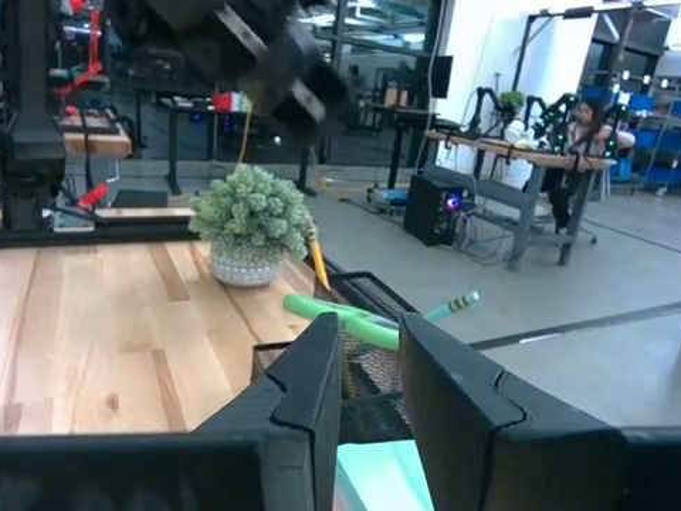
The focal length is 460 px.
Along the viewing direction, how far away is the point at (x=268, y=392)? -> 0.2 ft
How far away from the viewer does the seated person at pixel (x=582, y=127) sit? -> 10.5 ft
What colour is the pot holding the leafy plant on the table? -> White or light grey
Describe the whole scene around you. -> You are at a light wooden table with a potted plant and a black mesh organizer holding some stationery, with your dark gripper jaws in front of it. Another dark robot arm hangs overhead, slightly blurred. Behind is a large workshop with a concrete floor, workbenches, robot equipment and a person in the distance.
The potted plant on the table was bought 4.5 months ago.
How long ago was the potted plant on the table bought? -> 4.5 months ago
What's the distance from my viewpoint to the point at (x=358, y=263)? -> 10.1 ft
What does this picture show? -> It shows your gripper jaws in front of a black mesh desk organizer beside a potted plant on a wooden table in a workshop.
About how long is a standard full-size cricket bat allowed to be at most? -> A cricket bat may be at most about 96.5 centimetres (38 inches) long.
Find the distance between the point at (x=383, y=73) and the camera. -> 15.6 ft
